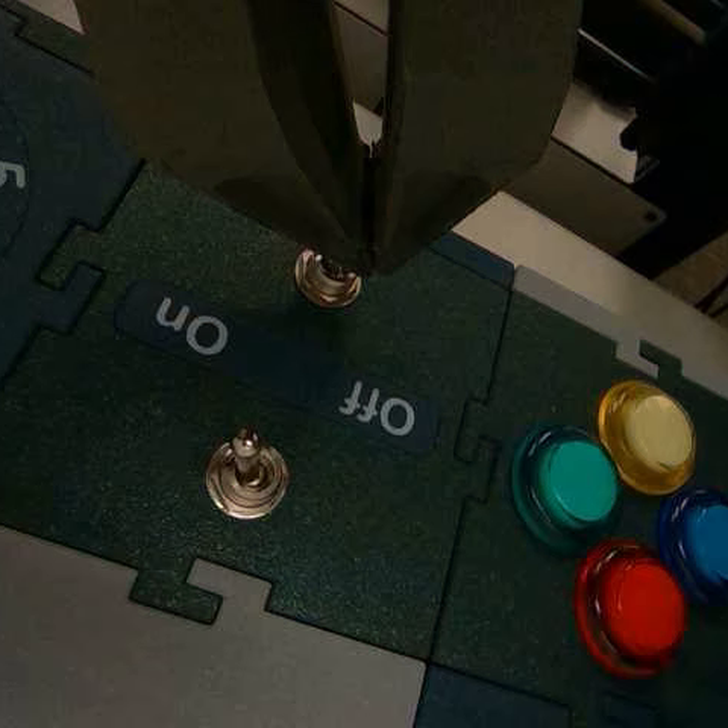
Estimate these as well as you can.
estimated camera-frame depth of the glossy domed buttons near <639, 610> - 0.154 meters
